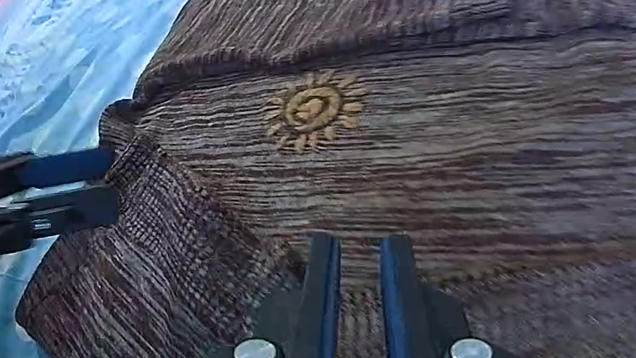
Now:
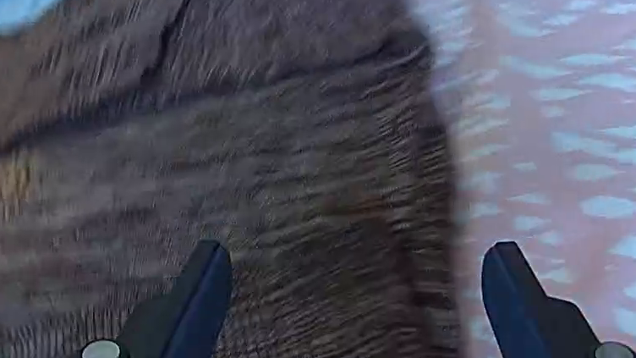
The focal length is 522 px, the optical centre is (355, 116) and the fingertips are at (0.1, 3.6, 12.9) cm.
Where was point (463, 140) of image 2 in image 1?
out of view
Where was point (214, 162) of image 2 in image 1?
[631, 107]
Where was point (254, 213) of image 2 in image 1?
out of view
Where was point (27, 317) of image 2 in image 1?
[369, 274]
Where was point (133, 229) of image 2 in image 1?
[532, 175]
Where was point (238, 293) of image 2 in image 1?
out of view
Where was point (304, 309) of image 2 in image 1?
out of view
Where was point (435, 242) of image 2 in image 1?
out of view
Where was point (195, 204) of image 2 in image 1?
[617, 152]
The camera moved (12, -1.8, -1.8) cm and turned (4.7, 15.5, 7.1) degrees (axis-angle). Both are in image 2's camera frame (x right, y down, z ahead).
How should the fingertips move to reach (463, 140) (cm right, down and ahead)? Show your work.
Same point in image 1: out of view, so can't triangulate
Depth by eye ≈ 19.8 cm
Right of the camera = (x - centre x) * depth / focal length = (463 - 355) * 19.8 / 522 = 4.1 cm
Down from the camera = (y - centre y) * depth / focal length = (140 - 116) * 19.8 / 522 = 0.9 cm
From the fingertips = (right, down, depth) - fingertips = (4.1, 0.9, 19.8) - (0.1, 3.6, 12.9) = (4.0, -2.7, 6.9) cm
Between the fingers? no
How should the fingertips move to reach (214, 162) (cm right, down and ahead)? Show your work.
Same point in image 1: (631, 107)
Lens distortion: too large to triangulate
Depth by eye ≈ 22.9 cm
Right of the camera ≈ -6.4 cm
Down from the camera ≈ 2.0 cm
From the fingertips = (right, down, depth) - fingertips = (-6.4, 2.0, 22.9) - (0.1, 3.6, 12.9) = (-6.5, -1.6, 10.0) cm
Between the fingers? no
